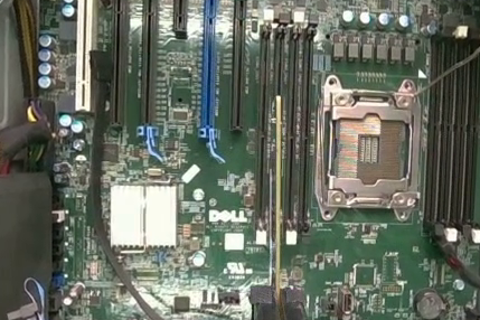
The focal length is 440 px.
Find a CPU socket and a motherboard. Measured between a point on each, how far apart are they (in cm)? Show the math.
CPU socket: pixel (367, 129), depth ≈ 31.6 cm
Motherboard: pixel (263, 48), depth ≈ 30.8 cm
Difference across the image ≈ 9.3 cm
Depth difference = 31.6 − 30.8 = 0.8 cm
Distance = √(difference across the image² + depth difference²) = √(9.3² + 0.8²) = 9.3 cm
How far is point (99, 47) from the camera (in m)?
0.30
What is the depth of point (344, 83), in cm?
31.6
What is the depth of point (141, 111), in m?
0.30
